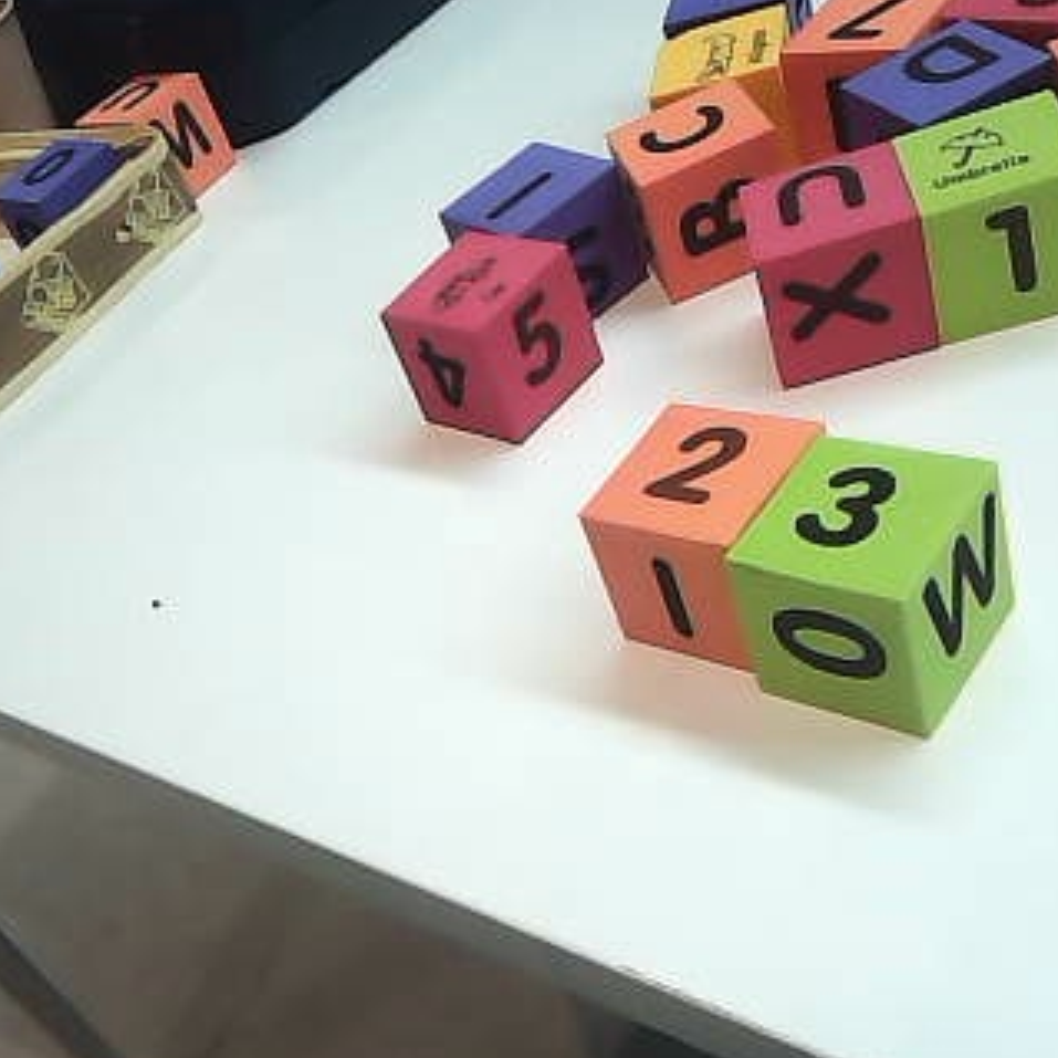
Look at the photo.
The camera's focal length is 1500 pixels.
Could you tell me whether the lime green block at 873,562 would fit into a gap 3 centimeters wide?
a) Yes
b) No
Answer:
b) No
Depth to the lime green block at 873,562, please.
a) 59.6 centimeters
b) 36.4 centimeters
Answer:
b) 36.4 centimeters
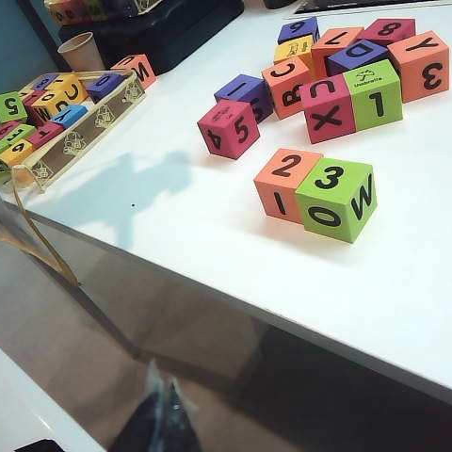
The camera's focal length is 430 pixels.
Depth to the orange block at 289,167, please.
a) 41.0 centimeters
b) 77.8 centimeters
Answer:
a) 41.0 centimeters
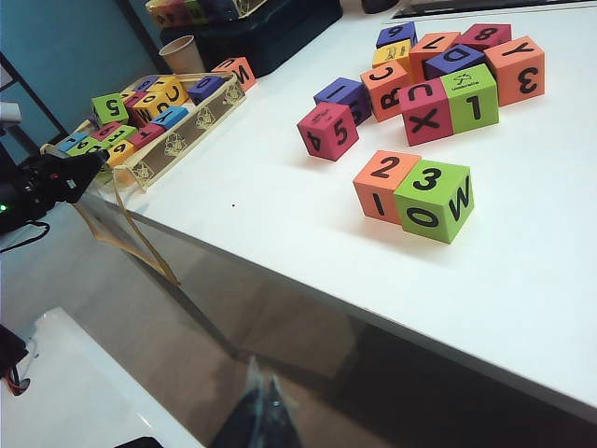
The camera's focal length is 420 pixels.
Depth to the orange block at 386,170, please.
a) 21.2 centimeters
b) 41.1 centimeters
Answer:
b) 41.1 centimeters
